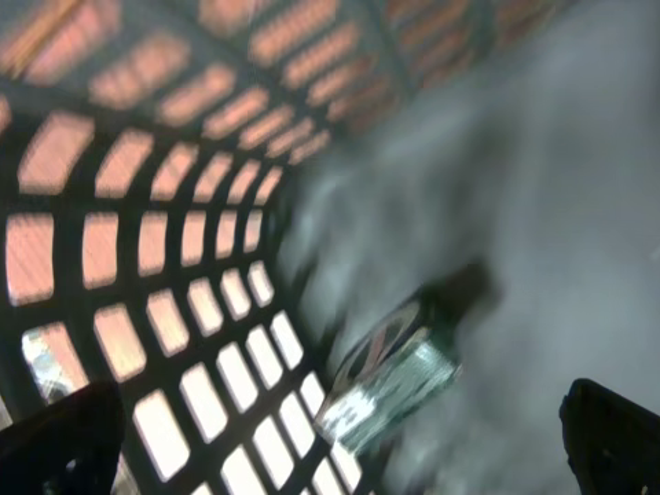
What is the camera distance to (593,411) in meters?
0.081

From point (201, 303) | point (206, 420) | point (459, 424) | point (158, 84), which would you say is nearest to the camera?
point (158, 84)

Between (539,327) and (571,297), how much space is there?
21 millimetres

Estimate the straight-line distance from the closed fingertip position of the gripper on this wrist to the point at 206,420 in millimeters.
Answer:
87

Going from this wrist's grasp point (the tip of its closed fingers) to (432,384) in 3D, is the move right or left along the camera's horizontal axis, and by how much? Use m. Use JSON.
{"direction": "right", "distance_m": 0.039}

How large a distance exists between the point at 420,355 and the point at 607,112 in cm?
13.9

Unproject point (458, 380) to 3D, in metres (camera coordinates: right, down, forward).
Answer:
(0.067, 0.069, 0.230)

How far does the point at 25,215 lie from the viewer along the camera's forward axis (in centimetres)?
12.2

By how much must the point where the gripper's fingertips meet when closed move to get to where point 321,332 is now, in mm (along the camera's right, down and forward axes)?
(-6, 13, 151)

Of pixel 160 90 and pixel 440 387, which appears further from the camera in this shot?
pixel 440 387

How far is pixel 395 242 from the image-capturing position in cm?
23.3

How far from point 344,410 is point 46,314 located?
0.376 feet

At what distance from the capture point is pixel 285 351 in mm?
221

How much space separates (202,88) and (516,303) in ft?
0.567

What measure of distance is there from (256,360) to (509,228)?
0.443ft

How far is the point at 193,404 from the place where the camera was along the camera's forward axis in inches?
6.33

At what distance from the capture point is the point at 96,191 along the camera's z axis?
0.449 ft

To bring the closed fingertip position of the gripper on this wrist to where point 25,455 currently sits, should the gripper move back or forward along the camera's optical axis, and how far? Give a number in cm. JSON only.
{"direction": "back", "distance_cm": 2.4}

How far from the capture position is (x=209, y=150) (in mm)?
162

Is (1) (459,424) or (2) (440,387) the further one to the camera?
(1) (459,424)

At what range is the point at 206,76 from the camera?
0.122 m

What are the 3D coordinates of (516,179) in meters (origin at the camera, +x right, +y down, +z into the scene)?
(0.089, -0.033, 0.212)

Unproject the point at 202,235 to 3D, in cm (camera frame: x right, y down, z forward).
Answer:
(-5.4, -0.5, 19.1)

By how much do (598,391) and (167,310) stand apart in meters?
0.140

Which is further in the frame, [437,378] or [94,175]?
[437,378]

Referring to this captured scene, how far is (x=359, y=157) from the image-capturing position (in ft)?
0.742

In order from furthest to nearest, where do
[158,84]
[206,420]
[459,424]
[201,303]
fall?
1. [459,424]
2. [201,303]
3. [206,420]
4. [158,84]
